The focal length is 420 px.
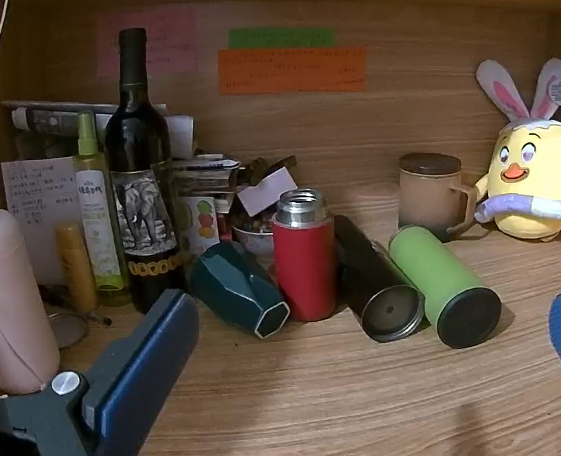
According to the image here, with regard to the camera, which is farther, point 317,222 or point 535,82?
point 535,82

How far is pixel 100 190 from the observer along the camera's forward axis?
16.64 inches

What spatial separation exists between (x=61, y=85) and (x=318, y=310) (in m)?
0.466

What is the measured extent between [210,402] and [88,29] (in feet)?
1.626

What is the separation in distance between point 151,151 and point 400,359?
0.302 metres

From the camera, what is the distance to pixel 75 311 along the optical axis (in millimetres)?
451

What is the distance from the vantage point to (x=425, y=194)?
544 millimetres

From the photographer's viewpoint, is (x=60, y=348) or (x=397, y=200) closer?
(x=60, y=348)

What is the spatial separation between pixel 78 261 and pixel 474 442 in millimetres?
418

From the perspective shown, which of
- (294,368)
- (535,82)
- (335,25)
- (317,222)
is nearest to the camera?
(294,368)

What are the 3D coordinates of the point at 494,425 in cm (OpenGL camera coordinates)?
(15.0, -15.5, -26.5)

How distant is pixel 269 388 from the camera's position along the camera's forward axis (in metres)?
0.342

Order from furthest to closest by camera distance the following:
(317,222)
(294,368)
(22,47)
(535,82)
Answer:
(535,82), (22,47), (317,222), (294,368)

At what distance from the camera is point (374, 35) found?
0.540 m

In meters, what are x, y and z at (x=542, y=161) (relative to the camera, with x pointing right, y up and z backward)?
(0.350, 0.084, -0.486)

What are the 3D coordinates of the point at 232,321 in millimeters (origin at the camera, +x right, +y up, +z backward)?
(-50, -91, -408)

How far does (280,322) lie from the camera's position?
0.414 meters

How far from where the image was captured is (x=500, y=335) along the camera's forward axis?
0.366 m

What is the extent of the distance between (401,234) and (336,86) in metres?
0.231

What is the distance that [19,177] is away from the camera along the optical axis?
407mm

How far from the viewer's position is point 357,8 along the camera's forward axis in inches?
20.63

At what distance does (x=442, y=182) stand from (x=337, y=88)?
19.8 cm

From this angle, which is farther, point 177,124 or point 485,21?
point 485,21
